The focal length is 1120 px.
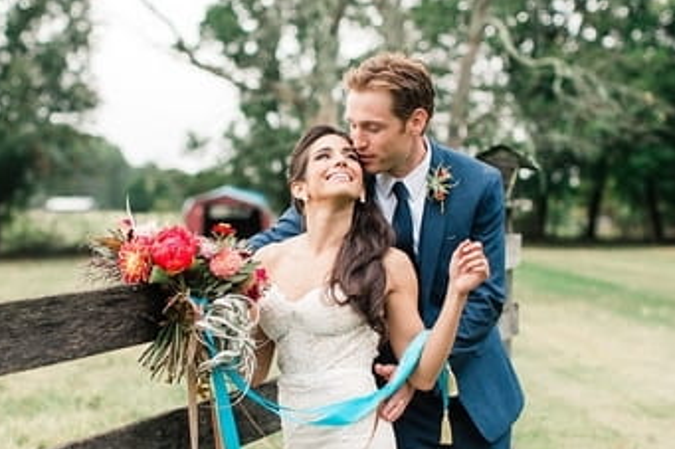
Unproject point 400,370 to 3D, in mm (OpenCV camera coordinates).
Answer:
(204, 473, 3608)

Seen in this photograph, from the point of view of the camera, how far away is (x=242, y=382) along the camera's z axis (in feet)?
11.6

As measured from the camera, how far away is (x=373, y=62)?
12.5 ft

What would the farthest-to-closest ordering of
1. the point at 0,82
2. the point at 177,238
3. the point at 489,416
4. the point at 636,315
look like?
the point at 0,82 → the point at 636,315 → the point at 489,416 → the point at 177,238

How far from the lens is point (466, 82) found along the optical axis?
23189 millimetres

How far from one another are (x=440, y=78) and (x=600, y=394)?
18.9 m

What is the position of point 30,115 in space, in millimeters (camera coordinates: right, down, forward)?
(-11129, -3964, 40062)

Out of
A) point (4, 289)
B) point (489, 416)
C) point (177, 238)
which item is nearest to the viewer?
point (177, 238)

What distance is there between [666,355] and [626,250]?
100 ft

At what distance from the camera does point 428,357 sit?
3.62 m

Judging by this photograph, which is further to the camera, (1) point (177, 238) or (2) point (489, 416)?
(2) point (489, 416)

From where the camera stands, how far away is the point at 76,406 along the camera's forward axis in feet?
31.5

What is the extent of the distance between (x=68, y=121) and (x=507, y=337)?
36020 mm

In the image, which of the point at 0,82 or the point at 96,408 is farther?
the point at 0,82

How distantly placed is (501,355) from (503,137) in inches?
834

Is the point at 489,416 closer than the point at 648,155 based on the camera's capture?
Yes

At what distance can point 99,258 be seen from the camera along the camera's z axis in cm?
346

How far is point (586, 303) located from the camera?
70.7 feet

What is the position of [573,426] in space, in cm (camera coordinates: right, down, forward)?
(209, 180, 1001)

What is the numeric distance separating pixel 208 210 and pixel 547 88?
1444 centimetres

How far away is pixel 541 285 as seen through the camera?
2560 cm

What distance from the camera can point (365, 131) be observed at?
3810 mm

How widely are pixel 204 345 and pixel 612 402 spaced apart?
860 centimetres
